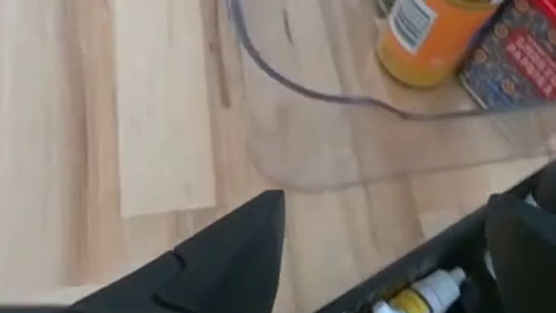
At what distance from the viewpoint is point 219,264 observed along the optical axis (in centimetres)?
7.3

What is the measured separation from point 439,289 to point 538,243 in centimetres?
14.2

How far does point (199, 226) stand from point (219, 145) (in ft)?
0.134

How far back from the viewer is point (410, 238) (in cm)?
24.0

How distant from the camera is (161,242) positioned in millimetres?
229

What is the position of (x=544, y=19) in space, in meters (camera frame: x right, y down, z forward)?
(0.122, -0.063, 0.208)

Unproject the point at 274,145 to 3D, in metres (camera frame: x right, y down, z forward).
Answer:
(-0.001, -0.006, 0.252)

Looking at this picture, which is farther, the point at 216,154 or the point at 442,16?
the point at 216,154

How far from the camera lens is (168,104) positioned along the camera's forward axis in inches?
10.05

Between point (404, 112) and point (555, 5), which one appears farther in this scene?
point (404, 112)

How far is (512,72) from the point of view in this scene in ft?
0.796

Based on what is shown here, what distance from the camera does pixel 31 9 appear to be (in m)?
0.269

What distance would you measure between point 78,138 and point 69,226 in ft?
0.137

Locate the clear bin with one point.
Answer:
(321, 138)

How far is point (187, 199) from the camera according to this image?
0.778ft

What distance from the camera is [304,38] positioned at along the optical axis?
0.917 feet

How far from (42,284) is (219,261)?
171mm

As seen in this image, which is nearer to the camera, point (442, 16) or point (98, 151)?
point (442, 16)
